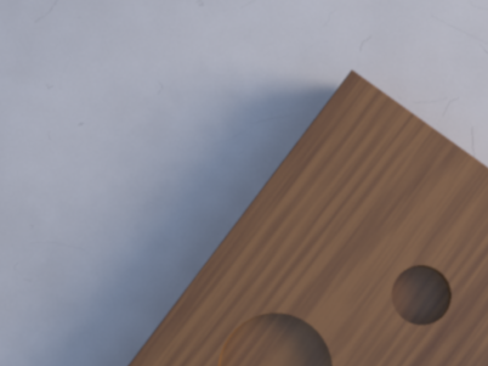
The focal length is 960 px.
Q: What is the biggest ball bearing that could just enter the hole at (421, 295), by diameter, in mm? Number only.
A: 19
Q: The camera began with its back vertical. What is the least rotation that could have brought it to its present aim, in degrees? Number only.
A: 79
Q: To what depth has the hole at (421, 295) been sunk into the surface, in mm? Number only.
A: 7
